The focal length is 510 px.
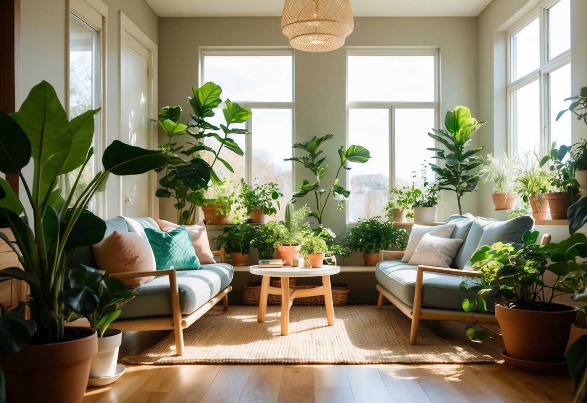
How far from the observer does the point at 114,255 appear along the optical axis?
10.8 feet

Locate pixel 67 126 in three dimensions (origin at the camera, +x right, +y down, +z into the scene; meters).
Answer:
(-0.92, -0.31, 2.09)

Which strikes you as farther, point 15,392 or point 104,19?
point 104,19

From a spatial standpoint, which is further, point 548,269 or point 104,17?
point 104,17

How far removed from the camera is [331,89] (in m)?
5.83

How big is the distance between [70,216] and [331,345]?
2016mm

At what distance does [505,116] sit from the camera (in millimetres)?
5414

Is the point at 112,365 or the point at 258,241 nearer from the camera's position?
the point at 112,365

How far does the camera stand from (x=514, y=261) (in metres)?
2.97

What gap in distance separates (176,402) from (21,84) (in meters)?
2.21

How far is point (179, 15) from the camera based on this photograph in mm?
5859

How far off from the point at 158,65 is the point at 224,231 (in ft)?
6.95

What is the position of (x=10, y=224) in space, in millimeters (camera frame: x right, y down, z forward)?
(-1169, 95, 2105)

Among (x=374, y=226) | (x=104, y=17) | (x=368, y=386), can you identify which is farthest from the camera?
(x=374, y=226)

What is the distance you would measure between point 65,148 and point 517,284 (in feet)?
8.10

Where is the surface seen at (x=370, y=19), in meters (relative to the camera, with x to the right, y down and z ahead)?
(0.89, -2.09, 5.88)

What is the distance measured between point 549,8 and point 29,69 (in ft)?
14.2

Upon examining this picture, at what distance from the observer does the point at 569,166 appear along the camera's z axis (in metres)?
3.36

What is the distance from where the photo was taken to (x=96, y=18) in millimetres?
4379

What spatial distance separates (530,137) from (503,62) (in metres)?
0.99

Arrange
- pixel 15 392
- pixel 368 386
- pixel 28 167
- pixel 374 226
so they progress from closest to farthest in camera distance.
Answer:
pixel 15 392
pixel 368 386
pixel 28 167
pixel 374 226

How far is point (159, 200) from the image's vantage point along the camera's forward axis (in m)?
5.91

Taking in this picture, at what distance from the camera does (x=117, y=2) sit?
15.7ft
